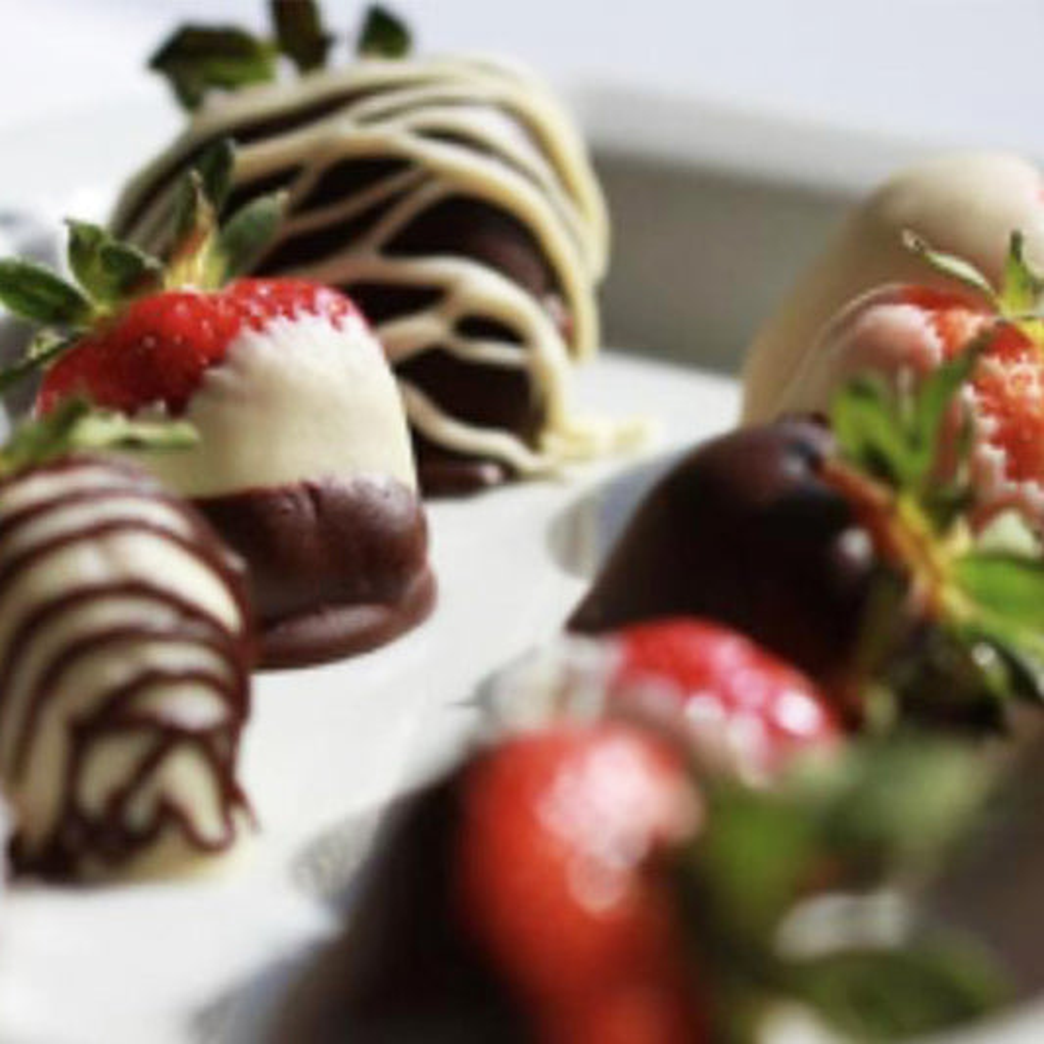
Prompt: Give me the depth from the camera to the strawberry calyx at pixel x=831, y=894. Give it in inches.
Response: Close to 15.6 in.

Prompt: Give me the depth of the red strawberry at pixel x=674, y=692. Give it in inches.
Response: Close to 16.0 in.

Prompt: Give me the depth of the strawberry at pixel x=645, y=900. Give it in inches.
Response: Close to 14.9 in.

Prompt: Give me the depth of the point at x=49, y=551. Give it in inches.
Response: Close to 17.1 in.

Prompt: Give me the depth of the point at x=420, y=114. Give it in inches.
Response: Close to 21.5 in.

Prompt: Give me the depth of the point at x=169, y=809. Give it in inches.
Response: Close to 17.2 in.

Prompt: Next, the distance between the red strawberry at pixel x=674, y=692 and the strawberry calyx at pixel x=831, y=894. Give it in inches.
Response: About 0.9 in apart.

